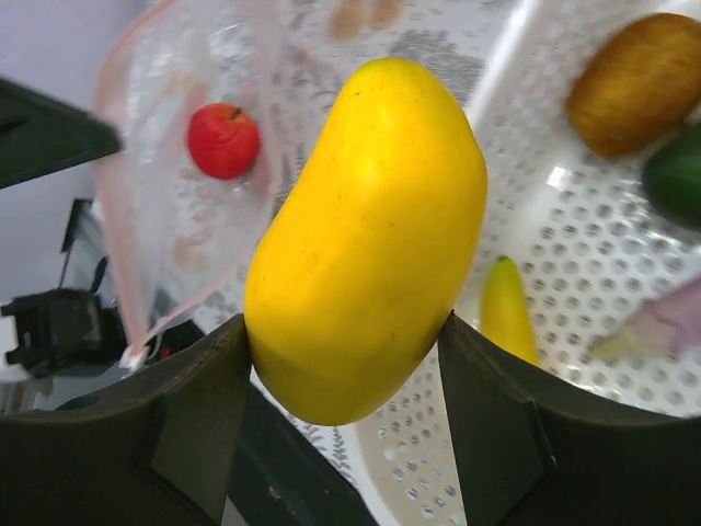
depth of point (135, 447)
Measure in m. 0.065
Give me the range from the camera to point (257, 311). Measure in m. 0.122
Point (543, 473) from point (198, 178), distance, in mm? 484
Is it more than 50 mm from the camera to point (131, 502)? Yes
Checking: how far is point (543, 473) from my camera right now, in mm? 67
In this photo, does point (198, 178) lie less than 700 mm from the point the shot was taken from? Yes
